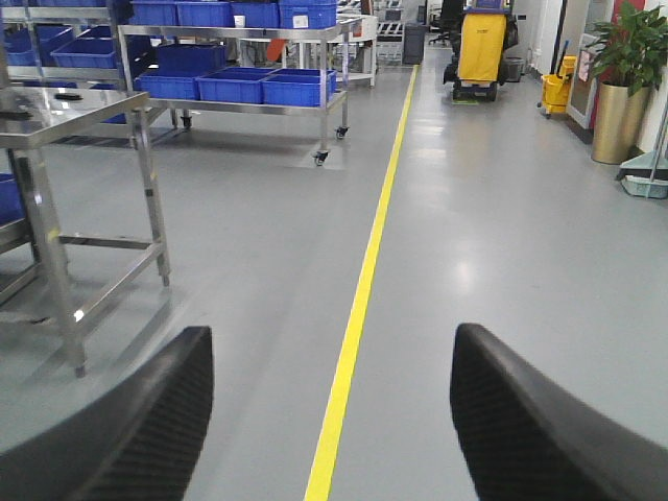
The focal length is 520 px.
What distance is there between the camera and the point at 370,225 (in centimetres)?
273.6

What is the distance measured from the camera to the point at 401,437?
1.437 metres

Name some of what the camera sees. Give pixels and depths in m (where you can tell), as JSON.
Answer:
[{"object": "potted plant", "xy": [621, 88], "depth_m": 3.532}, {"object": "yellow cart", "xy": [480, 53]}]

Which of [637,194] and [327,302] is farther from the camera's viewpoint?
[637,194]

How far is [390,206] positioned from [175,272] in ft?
4.277

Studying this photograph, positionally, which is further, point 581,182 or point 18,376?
point 581,182

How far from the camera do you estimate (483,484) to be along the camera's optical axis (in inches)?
4.00

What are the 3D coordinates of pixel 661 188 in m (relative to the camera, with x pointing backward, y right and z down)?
(-3.115, 1.962, -0.278)

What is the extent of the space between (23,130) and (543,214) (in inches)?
99.23

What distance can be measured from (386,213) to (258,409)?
5.201ft

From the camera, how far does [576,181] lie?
3439 mm

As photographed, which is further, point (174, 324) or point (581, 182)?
point (581, 182)

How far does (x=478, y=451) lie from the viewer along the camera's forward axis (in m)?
0.104

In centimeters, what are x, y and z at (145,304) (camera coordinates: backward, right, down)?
(-203.4, -73.8, 27.4)

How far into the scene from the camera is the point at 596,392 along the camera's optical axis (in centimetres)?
161.5

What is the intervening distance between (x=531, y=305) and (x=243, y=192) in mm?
1810

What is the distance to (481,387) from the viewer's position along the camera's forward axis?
101 millimetres

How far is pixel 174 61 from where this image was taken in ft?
13.111
